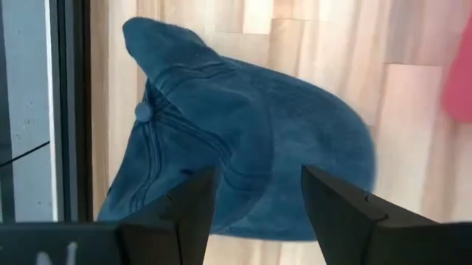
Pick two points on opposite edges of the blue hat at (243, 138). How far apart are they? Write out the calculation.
Actual size ≈ 14.2 cm
Endpoints: (231, 235), (253, 65)
Size in pixels = √((253 − 231)² + (235 − 65)²) = 171 px
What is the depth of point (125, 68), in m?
0.209
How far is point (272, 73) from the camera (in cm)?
18.9
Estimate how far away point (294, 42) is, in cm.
19.6
